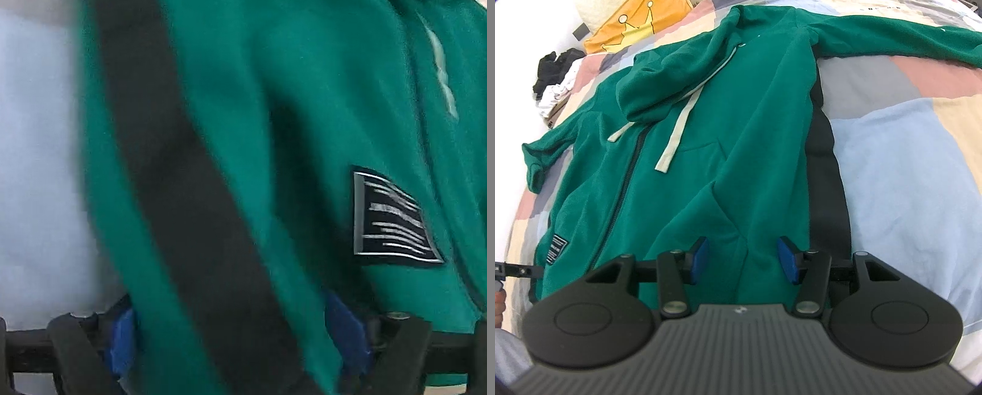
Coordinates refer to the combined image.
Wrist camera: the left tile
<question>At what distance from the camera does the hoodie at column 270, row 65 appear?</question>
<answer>19.4 centimetres</answer>
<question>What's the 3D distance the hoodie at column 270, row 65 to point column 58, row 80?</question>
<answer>9.6 centimetres</answer>
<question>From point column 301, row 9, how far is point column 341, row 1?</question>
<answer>3.9 centimetres</answer>
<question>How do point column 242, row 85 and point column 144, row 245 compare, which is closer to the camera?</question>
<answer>Point column 144, row 245</answer>
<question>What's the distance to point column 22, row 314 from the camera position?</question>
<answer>12.1 centimetres</answer>
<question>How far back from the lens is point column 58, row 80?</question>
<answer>15.0 centimetres</answer>
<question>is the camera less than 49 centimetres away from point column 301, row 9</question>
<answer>Yes</answer>
